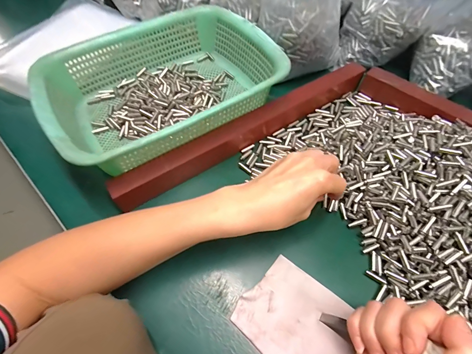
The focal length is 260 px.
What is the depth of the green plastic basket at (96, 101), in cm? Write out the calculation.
Edges: (46, 135), (267, 34)
Physical size ~ 33.7 cm
Size in the image = sqrt((267 - 46)**2 + (135 - 34)**2) = 243 px
Depth = focal length * physical size / size in the image = 260 * 33.7 / 243 = 36.1 cm
